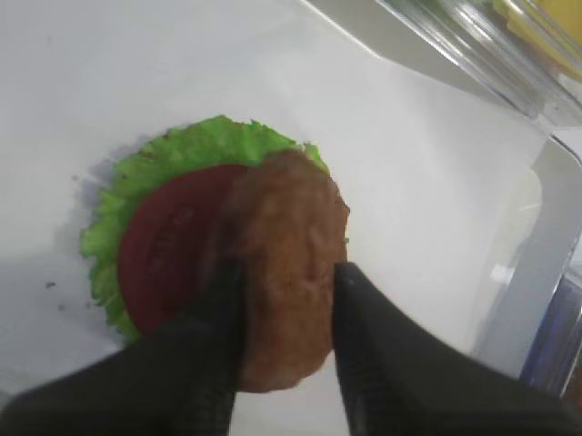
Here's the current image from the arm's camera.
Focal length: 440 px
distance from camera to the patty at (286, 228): 0.123 meters
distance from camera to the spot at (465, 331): 0.262 meters
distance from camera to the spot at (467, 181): 0.261 meters
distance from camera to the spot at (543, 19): 0.191 meters
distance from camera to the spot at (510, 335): 0.259 meters
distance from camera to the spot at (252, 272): 0.119 meters
